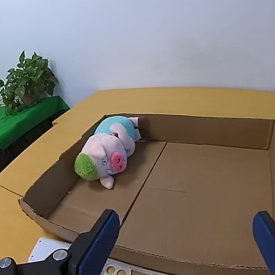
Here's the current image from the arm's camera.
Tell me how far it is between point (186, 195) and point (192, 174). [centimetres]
~6.1 cm
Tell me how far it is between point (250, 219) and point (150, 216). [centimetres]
~17.6 cm
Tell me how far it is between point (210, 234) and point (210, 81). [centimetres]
~78.0 cm
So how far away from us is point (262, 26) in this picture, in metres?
~0.676 m
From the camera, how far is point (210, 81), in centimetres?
~91.2 cm
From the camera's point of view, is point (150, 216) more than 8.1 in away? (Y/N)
Y
